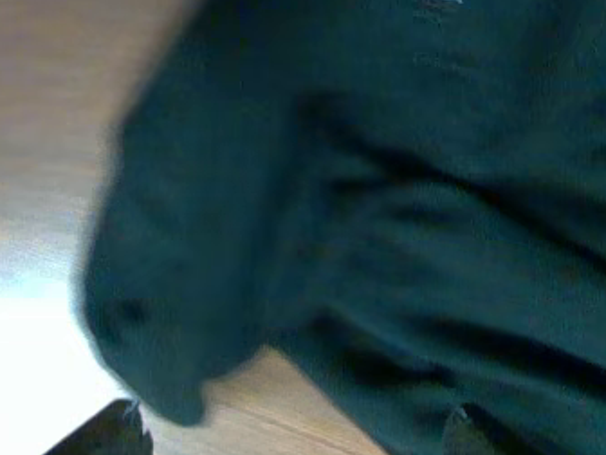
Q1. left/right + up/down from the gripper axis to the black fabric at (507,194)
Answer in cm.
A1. 9.3 right and 2.6 down

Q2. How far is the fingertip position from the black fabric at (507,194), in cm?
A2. 19.0

